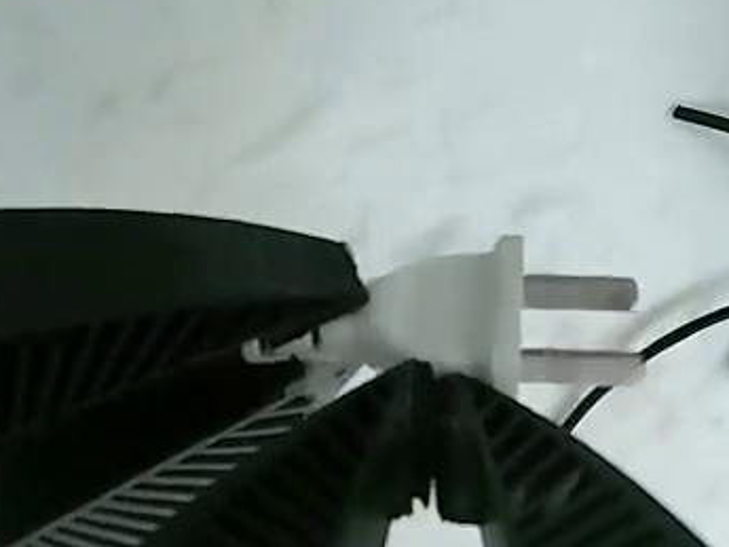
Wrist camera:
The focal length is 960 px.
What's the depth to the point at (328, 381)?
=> The depth is 6.5 in.
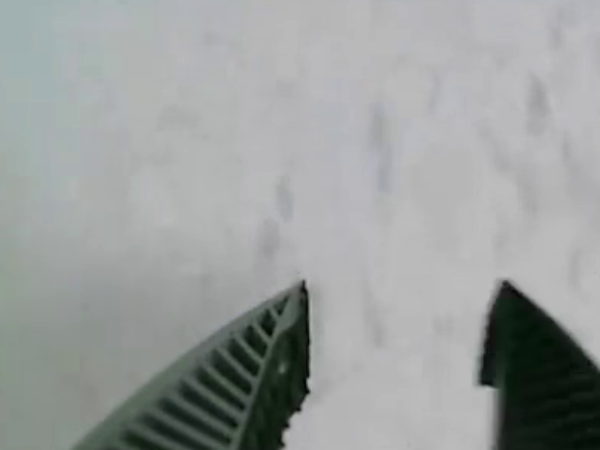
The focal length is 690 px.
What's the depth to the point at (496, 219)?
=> The depth is 8.2 in.
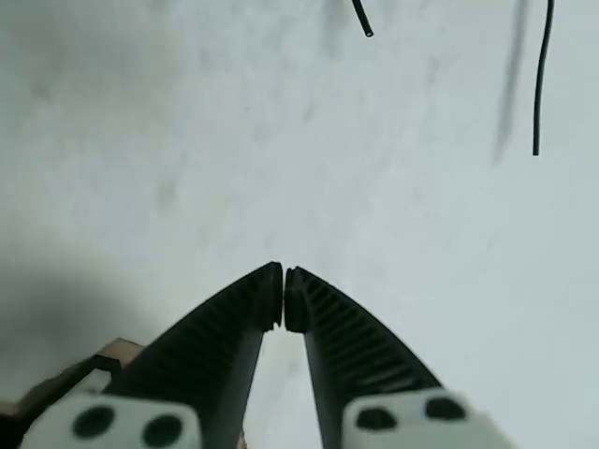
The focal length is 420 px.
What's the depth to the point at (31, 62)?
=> The depth is 8.6 in.
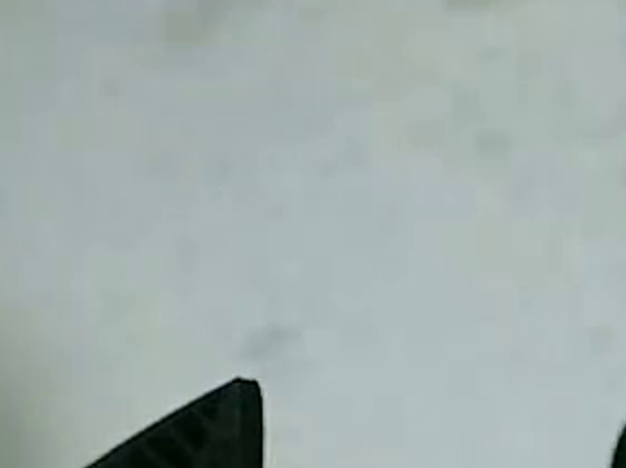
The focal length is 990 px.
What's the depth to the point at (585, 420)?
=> The depth is 10.8 in.
